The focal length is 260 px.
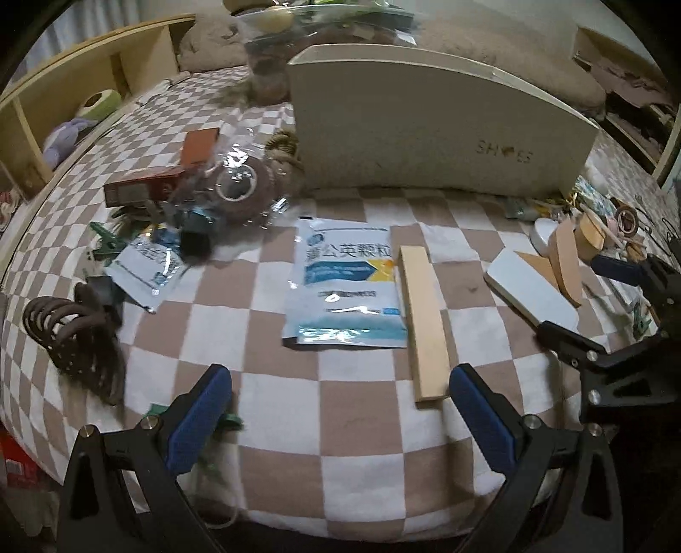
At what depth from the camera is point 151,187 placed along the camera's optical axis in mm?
155

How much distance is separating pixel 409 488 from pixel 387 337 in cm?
8.2

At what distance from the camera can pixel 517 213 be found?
0.666 feet

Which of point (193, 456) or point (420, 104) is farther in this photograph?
point (420, 104)

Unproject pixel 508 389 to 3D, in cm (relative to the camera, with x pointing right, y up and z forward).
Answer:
(9.9, -5.6, 12.1)

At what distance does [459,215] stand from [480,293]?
81mm

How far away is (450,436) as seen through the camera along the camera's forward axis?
0.359ft

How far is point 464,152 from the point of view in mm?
181

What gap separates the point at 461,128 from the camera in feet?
0.53

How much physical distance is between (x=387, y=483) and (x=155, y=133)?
0.57 meters

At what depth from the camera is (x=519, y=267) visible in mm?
158

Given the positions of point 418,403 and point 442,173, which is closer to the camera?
point 418,403

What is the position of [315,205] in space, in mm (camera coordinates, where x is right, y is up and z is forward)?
(-19, 71, 207)

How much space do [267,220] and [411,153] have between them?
5.14 inches

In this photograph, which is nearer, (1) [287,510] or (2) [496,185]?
(1) [287,510]

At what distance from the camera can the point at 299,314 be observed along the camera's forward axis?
0.14 meters

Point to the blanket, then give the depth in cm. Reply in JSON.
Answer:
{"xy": [362, 409], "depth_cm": 11.8}

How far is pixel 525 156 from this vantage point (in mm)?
172
